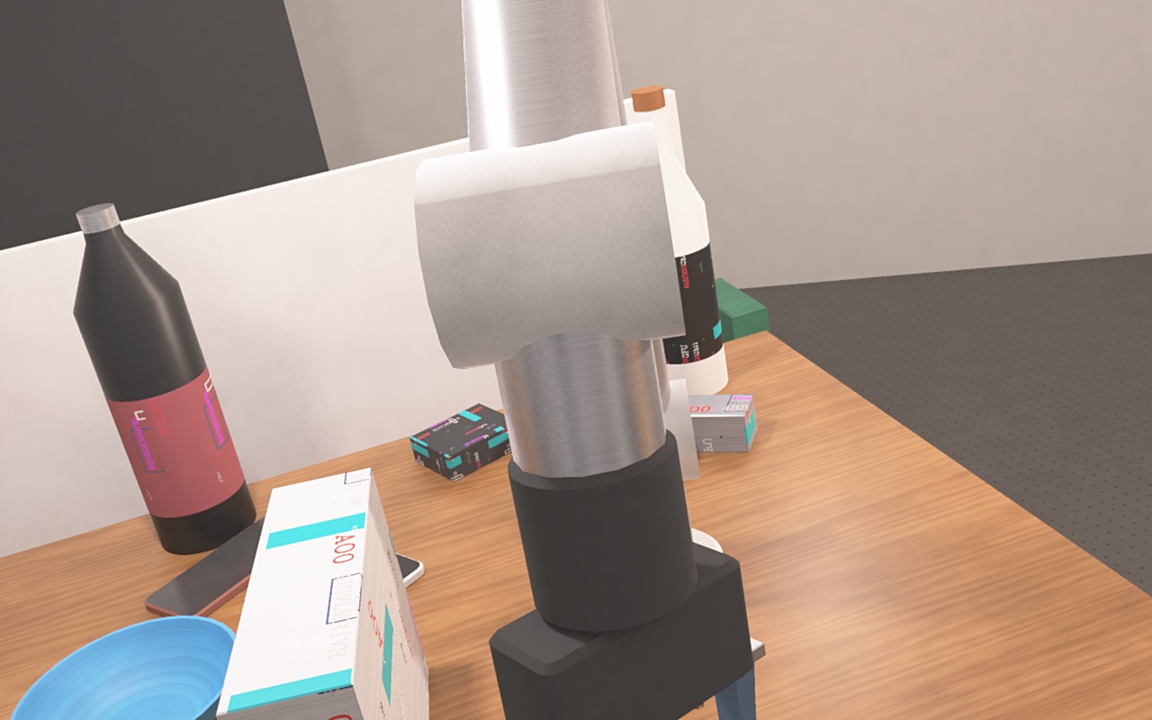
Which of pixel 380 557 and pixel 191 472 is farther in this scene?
pixel 191 472

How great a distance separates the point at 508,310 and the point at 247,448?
1.05 meters

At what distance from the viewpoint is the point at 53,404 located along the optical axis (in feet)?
4.05

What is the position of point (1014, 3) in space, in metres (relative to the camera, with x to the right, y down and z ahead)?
(1.104, -0.898, 2.825)

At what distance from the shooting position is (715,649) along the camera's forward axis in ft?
1.35

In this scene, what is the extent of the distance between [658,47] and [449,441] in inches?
87.88

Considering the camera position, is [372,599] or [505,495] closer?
[372,599]

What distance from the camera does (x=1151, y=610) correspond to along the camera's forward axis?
0.72 m

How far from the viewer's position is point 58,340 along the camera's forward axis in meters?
1.22

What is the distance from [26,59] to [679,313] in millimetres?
1823

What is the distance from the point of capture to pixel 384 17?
10.452ft

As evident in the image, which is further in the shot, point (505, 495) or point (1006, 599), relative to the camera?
point (505, 495)

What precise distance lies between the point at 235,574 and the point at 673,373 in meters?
0.45

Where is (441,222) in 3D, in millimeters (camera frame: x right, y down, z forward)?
(-40, -41, 338)

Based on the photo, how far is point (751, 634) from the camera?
77.1 cm

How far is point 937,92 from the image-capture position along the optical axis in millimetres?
2956

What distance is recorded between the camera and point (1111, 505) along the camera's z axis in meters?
2.02
